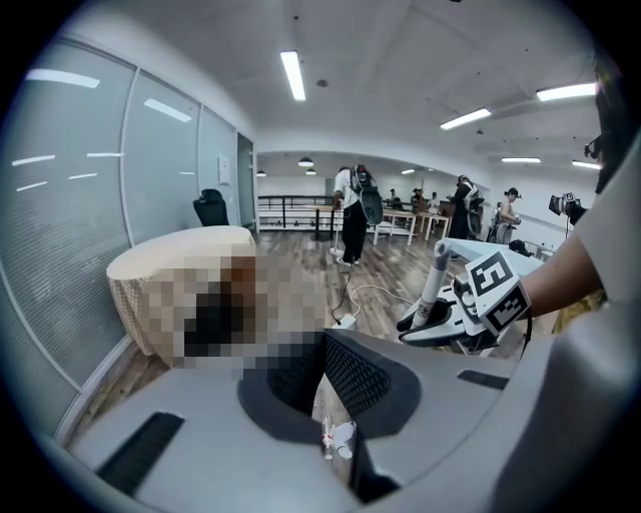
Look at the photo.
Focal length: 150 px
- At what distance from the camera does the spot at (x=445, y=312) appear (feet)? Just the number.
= 0.6
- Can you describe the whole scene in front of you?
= I see a large bright room with a wood-look floor, a white ceiling with strip lights and glass panels along the left side. Several people are standing around tables further back, and a round table with a pale cover is on the left. Close to me are grey and black equipment parts and an arm beside a device with a black-and-white square marker.
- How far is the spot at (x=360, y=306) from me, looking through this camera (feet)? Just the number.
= 4.6
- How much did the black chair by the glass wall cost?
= I can't tell its price from a photo.
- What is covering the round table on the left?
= A pale tablecloth.
